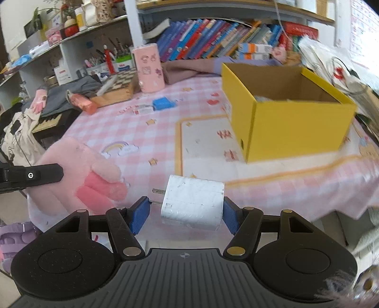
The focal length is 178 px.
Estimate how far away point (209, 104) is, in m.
0.459
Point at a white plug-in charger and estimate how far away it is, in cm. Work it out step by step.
Location: (193, 205)
Opposite edges: (164, 196), (223, 206)
Span in the image = √((223 - 164)² + (206 - 196)²) = 60 px
Physical span ≈ 4.5 cm
Distance from the camera = focal length × physical span / span in the image = 178 × 4.5 / 60 = 13.3 cm
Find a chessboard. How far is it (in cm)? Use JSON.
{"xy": [118, 83], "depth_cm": 56.1}
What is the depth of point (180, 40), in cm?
64.9
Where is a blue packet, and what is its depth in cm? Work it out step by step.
Location: (163, 104)
Opposite edges: (152, 106), (173, 101)
Span in the image = √((173 - 152)² + (106 - 101)²) = 22 px
Physical span ≈ 5.9 cm
Distance from the camera = focal length × physical span / span in the image = 178 × 5.9 / 22 = 47.7 cm
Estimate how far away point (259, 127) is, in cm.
24.0
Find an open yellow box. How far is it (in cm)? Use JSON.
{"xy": [291, 118], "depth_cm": 22.6}
